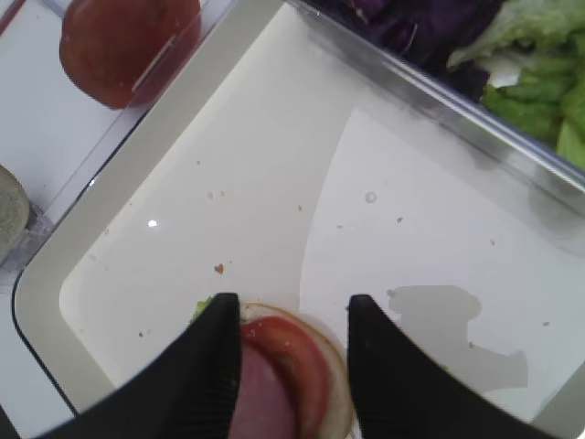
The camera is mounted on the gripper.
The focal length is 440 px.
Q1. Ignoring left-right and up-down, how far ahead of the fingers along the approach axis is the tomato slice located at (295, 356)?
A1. 6.4 centimetres ahead.

